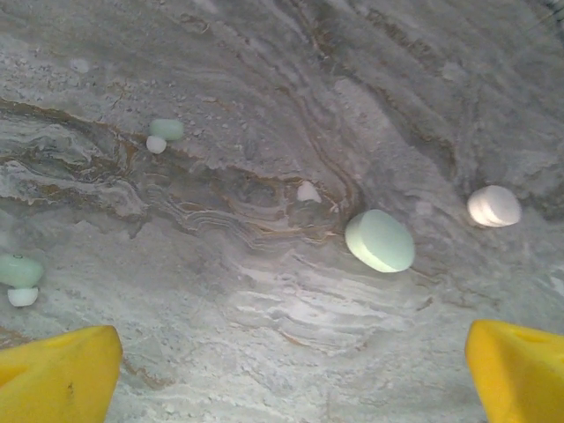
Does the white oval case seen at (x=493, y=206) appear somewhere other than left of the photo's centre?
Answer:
yes
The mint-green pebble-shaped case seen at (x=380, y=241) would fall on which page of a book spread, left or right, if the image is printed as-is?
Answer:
right
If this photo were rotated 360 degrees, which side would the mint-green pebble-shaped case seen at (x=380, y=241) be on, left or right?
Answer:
right
